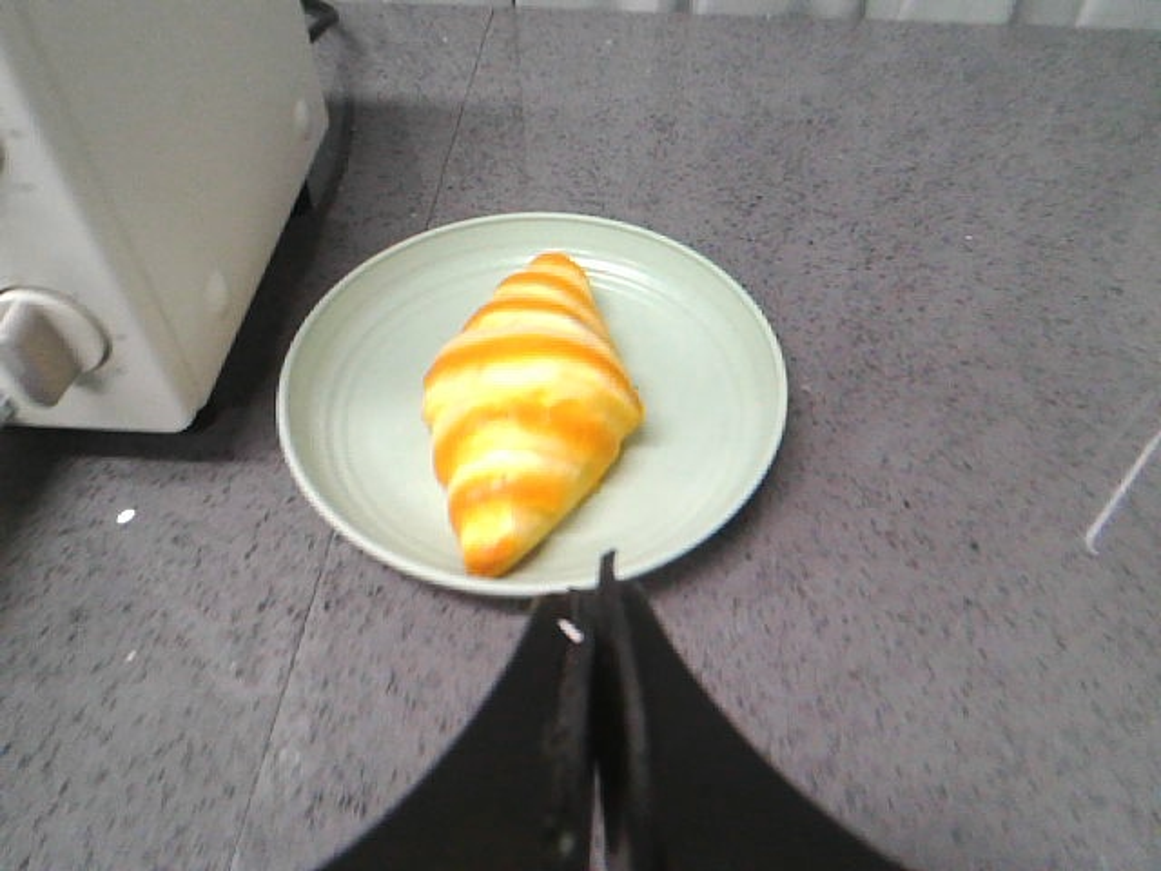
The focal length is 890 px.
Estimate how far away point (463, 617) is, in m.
0.310
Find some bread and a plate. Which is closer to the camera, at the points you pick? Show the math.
Bread: at (534, 407), depth ≈ 31.1 cm
Plate: at (695, 340), depth ≈ 38.4 cm
Comparison: 31.1 < 38.4
Closer to the camera: bread
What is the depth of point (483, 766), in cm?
7.4
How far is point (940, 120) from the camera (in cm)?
52.0
